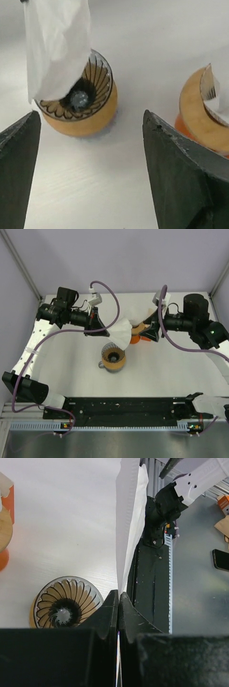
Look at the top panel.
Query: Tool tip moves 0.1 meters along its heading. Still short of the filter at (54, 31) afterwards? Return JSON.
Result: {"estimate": false}
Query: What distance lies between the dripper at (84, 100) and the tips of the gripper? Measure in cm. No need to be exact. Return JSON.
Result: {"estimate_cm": 28}
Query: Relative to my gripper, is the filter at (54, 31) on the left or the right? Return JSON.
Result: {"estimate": "left"}
